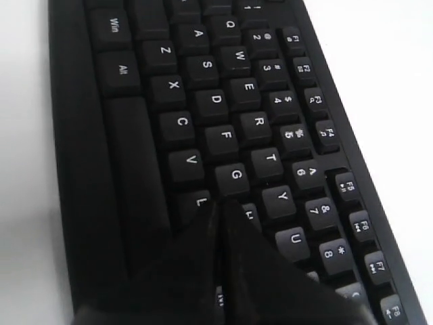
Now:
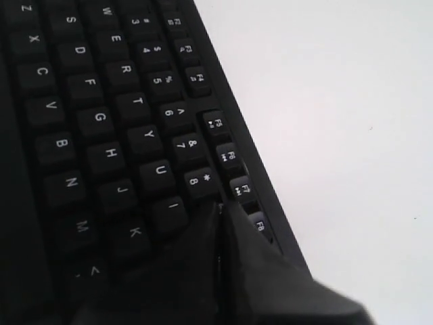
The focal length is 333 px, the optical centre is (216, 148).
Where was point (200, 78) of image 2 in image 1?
[330, 134]
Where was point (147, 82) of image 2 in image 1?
[279, 137]
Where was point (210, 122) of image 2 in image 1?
[341, 185]
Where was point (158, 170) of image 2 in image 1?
[293, 239]
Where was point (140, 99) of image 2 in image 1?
[273, 156]
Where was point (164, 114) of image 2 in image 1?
[296, 174]
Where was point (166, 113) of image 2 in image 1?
[298, 172]
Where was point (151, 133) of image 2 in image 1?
[284, 195]
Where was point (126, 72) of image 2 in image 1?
[260, 125]
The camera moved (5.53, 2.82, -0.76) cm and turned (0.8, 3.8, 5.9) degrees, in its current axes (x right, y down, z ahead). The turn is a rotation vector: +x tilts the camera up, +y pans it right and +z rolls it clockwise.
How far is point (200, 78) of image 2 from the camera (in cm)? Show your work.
Match in image 1: (330, 134)
Lens distortion: small
Without the rotation = (330, 134) rotated by (-0.8, -3.8, -5.9) degrees = (304, 129)
Disparity in x = 304 - 200 = 104 px
Pixels from centre = 304 - 216 = 88 px
Depth = (focal length * move right - pixels from centre * move ahead) / disparity = (333 * 5.53 - 88 * (-0.76)) / 104 = (1841.49 - (-66.88)) / 104 = 1908.37 / 104 = 18.3 cm
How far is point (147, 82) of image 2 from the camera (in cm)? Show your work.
Match in image 1: (279, 137)
Lens distortion: small
Without the rotation = (279, 137) rotated by (-0.8, -3.8, -5.9) degrees = (255, 137)
Disparity in x = 255 - 147 = 108 px
Pixels from centre = 255 - 216 = 39 px
Depth = (focal length * move right - pixels from centre * move ahead) / disparity = (333 * 5.53 - 39 * (-0.76)) / 108 = (1841.49 - (-29.64)) / 108 = 1871.13 / 108 = 17.3 cm
